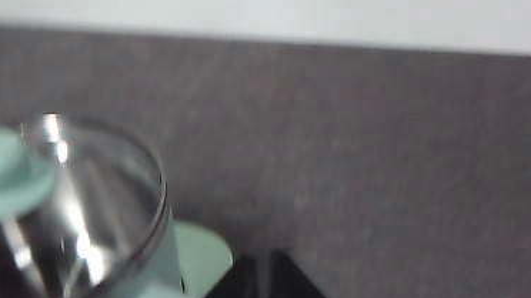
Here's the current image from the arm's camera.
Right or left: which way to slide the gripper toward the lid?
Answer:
Left
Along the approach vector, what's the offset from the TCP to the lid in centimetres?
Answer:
Roughly 18.5 centimetres
